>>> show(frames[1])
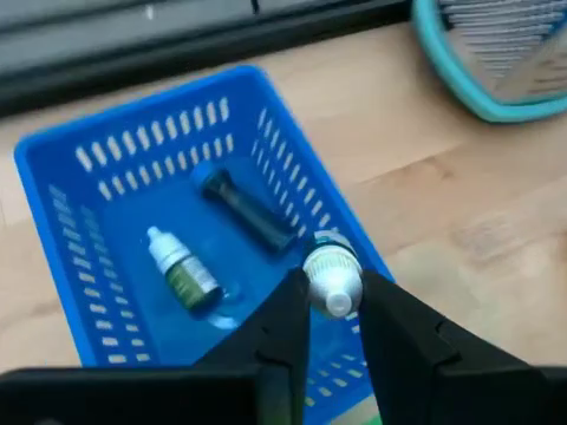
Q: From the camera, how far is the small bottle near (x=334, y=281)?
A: 3.8 in
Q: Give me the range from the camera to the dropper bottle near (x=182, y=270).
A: 7.2 in
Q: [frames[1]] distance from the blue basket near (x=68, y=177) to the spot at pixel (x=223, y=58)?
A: 5.1 in
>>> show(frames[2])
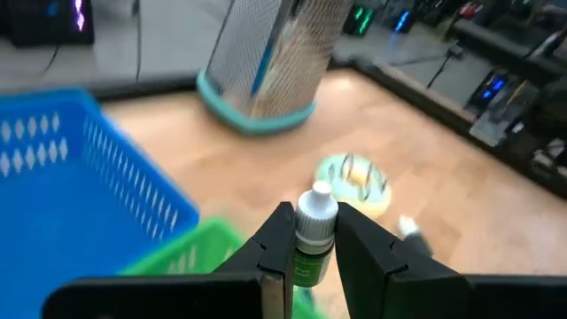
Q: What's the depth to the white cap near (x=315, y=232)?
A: 3.7 in
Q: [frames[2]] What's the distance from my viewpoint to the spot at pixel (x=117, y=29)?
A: 91.8 in
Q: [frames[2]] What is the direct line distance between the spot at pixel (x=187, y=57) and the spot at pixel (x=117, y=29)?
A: 24.9 in
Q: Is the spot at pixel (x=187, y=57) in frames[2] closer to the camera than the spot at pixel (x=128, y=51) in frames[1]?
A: Nope
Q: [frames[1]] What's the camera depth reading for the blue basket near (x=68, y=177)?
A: 7.1 in
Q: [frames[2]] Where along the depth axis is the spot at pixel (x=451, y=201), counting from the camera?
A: 14.6 in
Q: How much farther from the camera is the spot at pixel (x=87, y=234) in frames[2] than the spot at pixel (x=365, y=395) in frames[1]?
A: 2.4 in
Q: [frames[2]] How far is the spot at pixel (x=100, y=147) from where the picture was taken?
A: 8.5 in
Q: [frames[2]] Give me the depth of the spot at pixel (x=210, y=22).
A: 121.6 in
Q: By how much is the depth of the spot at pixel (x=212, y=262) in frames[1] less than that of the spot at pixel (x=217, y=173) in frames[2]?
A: 3.0 in
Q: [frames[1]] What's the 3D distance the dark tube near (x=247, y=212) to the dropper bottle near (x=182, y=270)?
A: 1.8 in
